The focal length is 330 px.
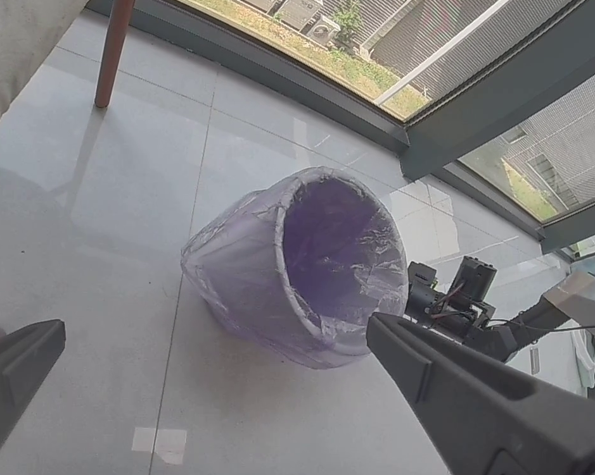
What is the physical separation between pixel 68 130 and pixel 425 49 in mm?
810

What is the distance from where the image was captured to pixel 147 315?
1.479 ft

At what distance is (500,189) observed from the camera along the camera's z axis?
1388 mm

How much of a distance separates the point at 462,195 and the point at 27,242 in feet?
4.309

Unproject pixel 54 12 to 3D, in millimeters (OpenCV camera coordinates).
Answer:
(-79, -74, 71)

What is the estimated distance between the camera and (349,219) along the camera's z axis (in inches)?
18.29

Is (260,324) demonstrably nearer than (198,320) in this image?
Yes

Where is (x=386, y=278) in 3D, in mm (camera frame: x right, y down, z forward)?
(118, 56, 448)

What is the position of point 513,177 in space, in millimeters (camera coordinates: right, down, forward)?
(932, -208, 1315)

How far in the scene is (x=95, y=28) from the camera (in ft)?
1.554

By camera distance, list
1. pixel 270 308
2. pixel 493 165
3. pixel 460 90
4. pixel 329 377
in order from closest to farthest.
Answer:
pixel 270 308 → pixel 329 377 → pixel 460 90 → pixel 493 165

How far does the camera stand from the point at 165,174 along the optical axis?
51.5 centimetres

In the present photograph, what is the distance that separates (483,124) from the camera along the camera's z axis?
764 mm

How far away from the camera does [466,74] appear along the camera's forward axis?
2.590 ft

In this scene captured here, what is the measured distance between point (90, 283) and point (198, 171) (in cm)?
26.9

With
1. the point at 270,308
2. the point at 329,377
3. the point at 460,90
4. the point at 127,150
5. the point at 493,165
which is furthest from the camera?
the point at 493,165

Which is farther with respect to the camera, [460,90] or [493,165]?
[493,165]

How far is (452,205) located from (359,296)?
827 millimetres

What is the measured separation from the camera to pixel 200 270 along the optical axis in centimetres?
39.3

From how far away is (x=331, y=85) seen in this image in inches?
31.41

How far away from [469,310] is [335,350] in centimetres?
23.6

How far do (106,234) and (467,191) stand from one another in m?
1.226
